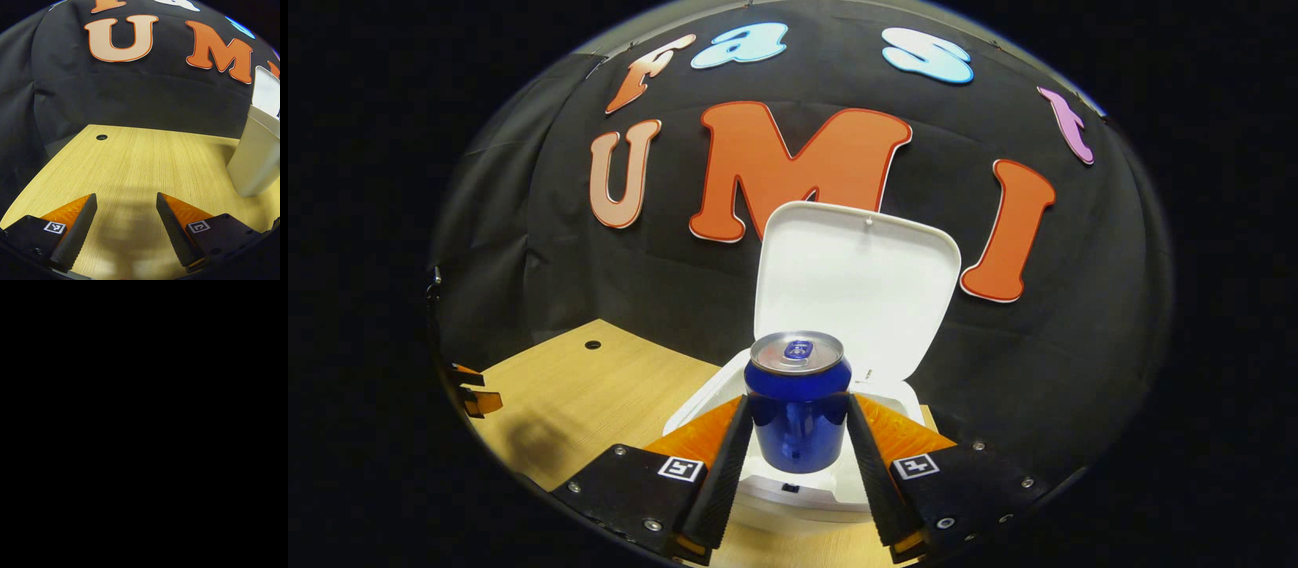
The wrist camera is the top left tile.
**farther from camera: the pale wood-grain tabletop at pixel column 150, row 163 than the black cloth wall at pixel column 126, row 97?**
no

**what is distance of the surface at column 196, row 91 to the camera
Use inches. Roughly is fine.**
It's 18in away.

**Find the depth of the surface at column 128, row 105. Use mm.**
I'd estimate 550mm.

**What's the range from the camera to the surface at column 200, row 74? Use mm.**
415mm or so.

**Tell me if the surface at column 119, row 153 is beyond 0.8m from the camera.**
no

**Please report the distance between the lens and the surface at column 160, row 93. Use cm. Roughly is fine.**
50cm, roughly.

